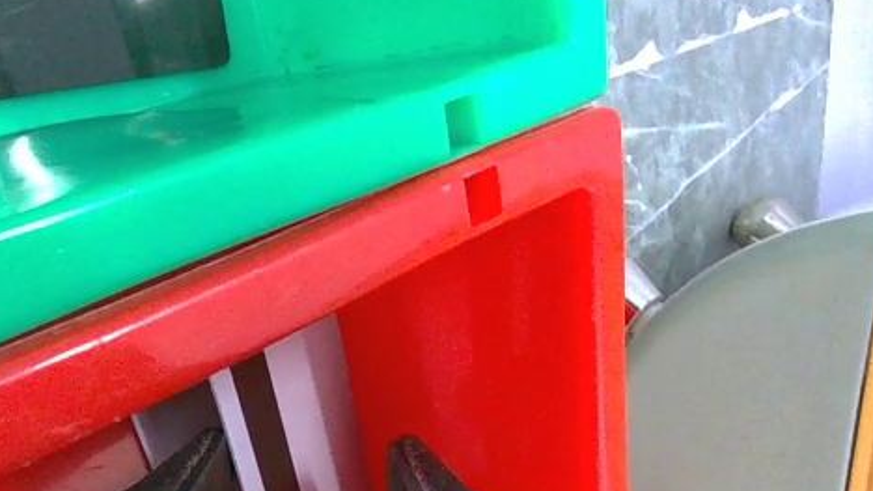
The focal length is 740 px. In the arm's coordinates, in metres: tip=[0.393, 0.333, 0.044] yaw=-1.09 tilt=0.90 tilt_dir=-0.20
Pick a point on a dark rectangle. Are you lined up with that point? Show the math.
Dark rectangle: pixel (55, 2)
Spot straight below the gripper: (276, 419)
Gap right in the image ≈ -0.038 m
Gap up in the image ≈ 0.082 m
Image right, in the arm's axes = (cos(yaw), sin(yaw)) = (cos(-1.09), sin(-1.09)) = (0.462, -0.887)
Image up, in the arm's axes = (-sin(yaw), cos(yaw)) = (0.887, 0.462)
Move = gap right × image right + gap up × image up = -0.038 × (0.462, -0.887) + 0.082 × (0.887, 0.462) = (0.055, 0.072) m
New position = tip + move = (0.393, 0.333) + (0.055, 0.072) = (0.448, 0.405) m
Distance to move = √(0.055² + 0.072²) = 0.091 m
Lined up (within 0.02 m)? 0.091 ≥ 0.02, so no
